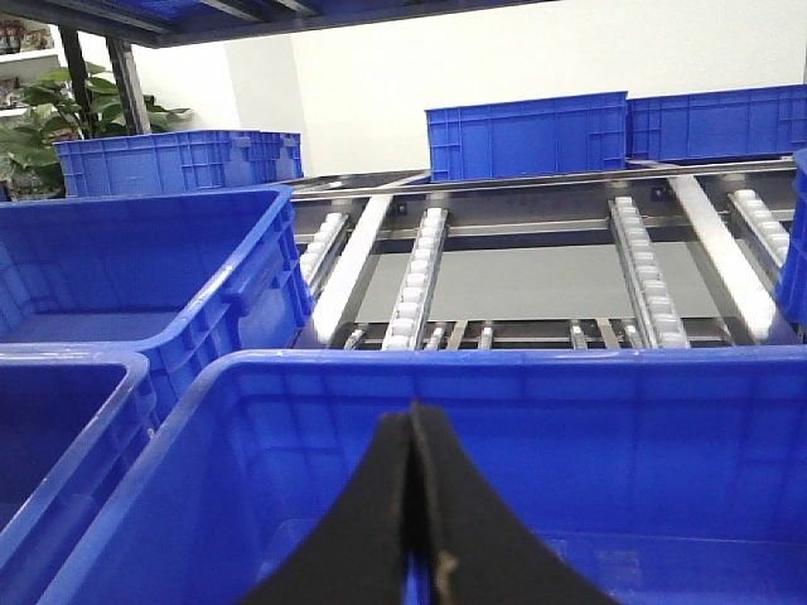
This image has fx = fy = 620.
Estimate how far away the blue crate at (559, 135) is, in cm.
136.1
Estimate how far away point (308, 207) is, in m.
1.107
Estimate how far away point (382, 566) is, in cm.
6.8
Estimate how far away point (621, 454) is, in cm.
41.5
